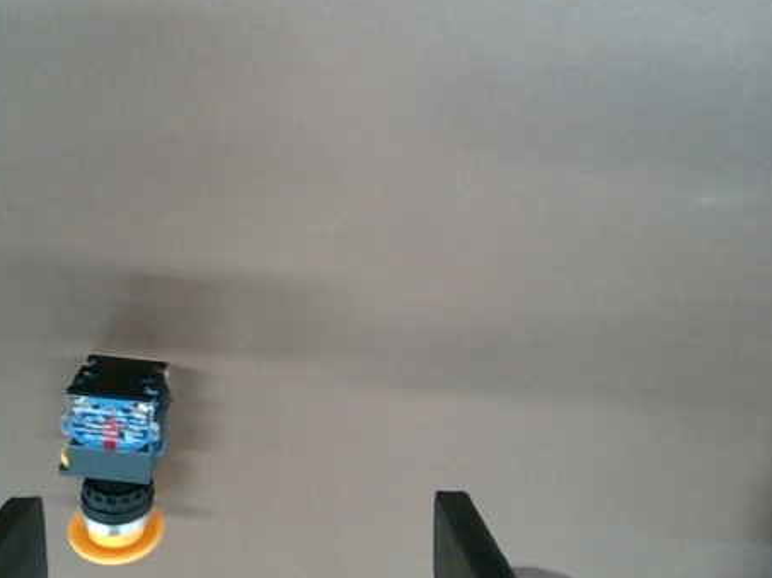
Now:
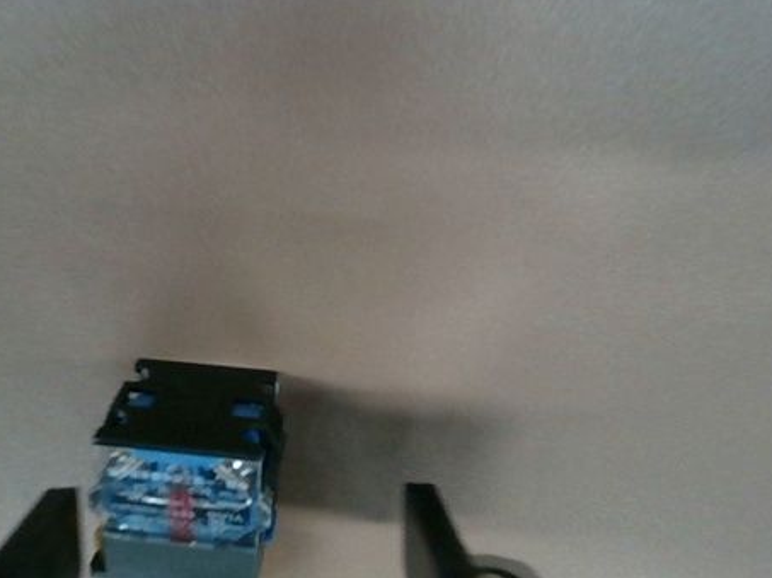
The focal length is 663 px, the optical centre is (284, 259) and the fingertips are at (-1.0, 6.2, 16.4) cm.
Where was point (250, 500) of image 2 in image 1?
[147, 425]
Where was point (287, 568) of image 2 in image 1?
[174, 485]
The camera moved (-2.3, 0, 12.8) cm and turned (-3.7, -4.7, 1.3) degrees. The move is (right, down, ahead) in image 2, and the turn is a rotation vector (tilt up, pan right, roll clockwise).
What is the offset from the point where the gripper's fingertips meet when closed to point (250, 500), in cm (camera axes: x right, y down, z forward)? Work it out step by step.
Same point in image 1: (147, 425)
Lens distortion: small
Without the rotation = (147, 425) rotated by (3.7, 4.7, -1.3) degrees = (208, 381)
Parallax in y = 381 - 500 = -119 px
Pixels from centre = 381 - 259 = 122 px
Depth = (focal length * move down - pixels from centre * move ahead) / parallax = (663 * 0 - 122 * 12.8) / (-119) = (0 - 1561.6) / (-119) = -1561.6 / (-119) = 13.1 cm
Right of the camera = (x - centre x) * depth / focal length = (250 - 284) * 13.1 / 663 = -0.7 cm
Down from the camera = (y - centre y) * depth / focal length = (500 - 259) * 13.1 / 663 = 4.8 cm
From the fingertips = (right, down, depth) - fingertips = (-0.7, 4.8, 13.1) - (-1.0, 6.2, 16.4) = (0.3, -1.4, -3.3) cm
Would closing now pinch that exact spot? maybe
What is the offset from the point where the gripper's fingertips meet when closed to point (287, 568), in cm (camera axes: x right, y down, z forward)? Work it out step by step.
Same point in image 1: (174, 485)
Lens distortion: small
Without the rotation = (174, 485) rotated by (3.7, 4.7, -1.3) degrees = (235, 438)
Parallax in y = 438 - 568 = -130 px
Pixels from centre = 438 - 259 = 179 px
Depth = (focal length * move down - pixels from centre * move ahead) / parallax = (663 * 0 - 179 * 12.8) / (-130) = (0 - 2291.2) / (-130) = -2291.2 / (-130) = 17.6 cm
Right of the camera = (x - centre x) * depth / focal length = (287 - 284) * 17.6 / 663 = 0.1 cm
Down from the camera = (y - centre y) * depth / focal length = (568 - 259) * 17.6 / 663 = 8.2 cm
From the fingertips = (right, down, depth) - fingertips = (0.1, 8.2, 17.6) - (-1.0, 6.2, 16.4) = (1.1, 2.0, 1.2) cm
Would closing now pinch that exact spot? no
